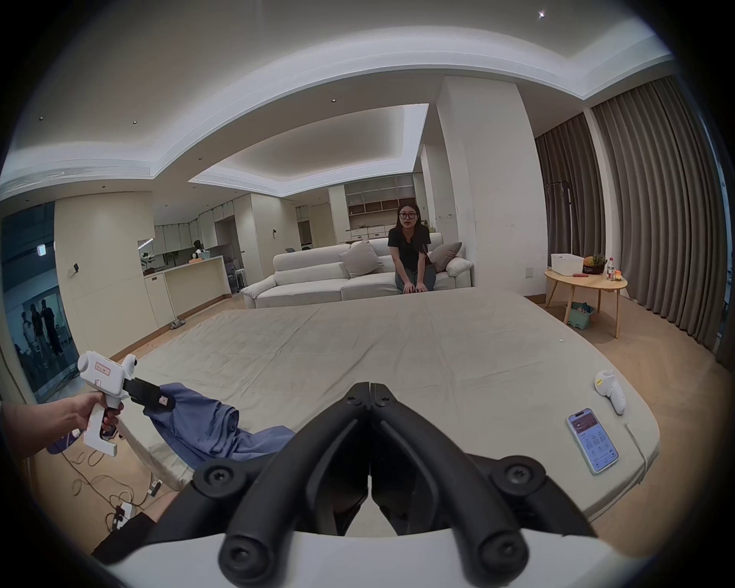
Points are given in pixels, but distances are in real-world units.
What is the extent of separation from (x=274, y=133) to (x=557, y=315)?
372.9 cm

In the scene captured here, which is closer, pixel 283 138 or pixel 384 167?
pixel 283 138

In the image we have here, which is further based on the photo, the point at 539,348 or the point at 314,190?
the point at 314,190

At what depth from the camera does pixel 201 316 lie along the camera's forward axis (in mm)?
3252

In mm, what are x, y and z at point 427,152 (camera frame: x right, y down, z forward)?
(1067, -2513, 3243)

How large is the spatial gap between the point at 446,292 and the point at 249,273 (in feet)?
17.34

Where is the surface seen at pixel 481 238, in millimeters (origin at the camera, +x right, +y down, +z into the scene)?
(1018, -499, 1727)

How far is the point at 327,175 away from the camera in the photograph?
521.8 cm

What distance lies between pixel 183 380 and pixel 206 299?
4.17 meters

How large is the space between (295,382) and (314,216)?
22.188 ft

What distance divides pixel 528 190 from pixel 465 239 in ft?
2.74

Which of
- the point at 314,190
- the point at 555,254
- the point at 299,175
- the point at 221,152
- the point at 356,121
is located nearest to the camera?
the point at 555,254

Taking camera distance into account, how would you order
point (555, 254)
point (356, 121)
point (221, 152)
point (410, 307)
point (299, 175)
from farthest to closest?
point (299, 175) > point (356, 121) > point (221, 152) > point (555, 254) > point (410, 307)

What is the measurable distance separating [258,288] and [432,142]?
3691 mm

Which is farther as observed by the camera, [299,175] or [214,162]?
[299,175]

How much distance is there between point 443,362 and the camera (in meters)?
0.56

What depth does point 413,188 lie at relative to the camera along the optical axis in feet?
17.56

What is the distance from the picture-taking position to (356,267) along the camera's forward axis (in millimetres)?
2553

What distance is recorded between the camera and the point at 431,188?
11.605 ft

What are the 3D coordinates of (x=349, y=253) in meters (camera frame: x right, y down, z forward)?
(-0.218, -0.497, 2.616)

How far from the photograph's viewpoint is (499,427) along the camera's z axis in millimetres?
320

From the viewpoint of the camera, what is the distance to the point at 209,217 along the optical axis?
482.1cm

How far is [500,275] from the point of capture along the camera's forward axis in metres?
1.79
